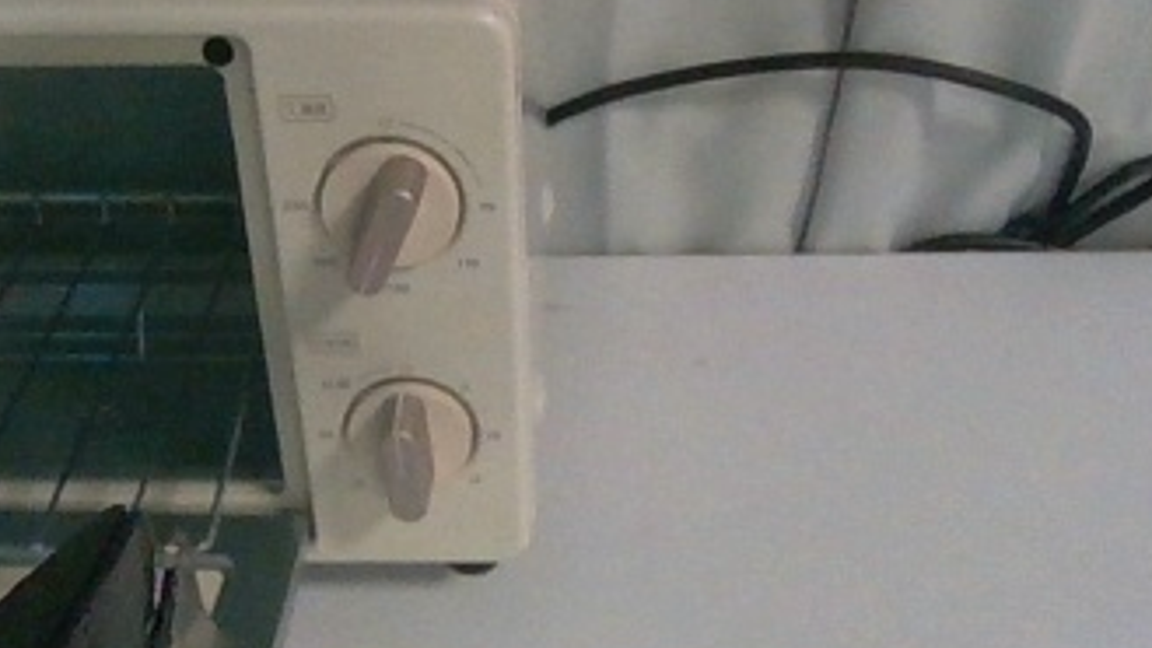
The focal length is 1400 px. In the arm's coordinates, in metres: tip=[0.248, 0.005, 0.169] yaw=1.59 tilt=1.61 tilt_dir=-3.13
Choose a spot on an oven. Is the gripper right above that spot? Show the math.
Oven: at (372, 47)
Where the gripper would land: below the image
Error right in the image ≈ -0.050 m
Error up in the image ≈ 0.228 m
Image right, in the arm's axes = (cos(yaw), sin(yaw)) = (cos(1.59), sin(1.59)) = (-0.019, 1.000)
Image up, in the arm's axes = (-sin(yaw), cos(yaw)) = (-1.000, -0.019)
Move = error right × image right + error up × image up = -0.050 × (-0.019, 1.000) + 0.228 × (-1.000, -0.019) = (-0.227, -0.054) m
Target = tip + move = (0.248, 0.005) + (-0.227, -0.054) = (0.021, -0.049) m
Distance to move = √((-0.227)² + (-0.054)²) = 0.233 m
Lined up (within 0.02 m)? 0.233 ≥ 0.02, so no
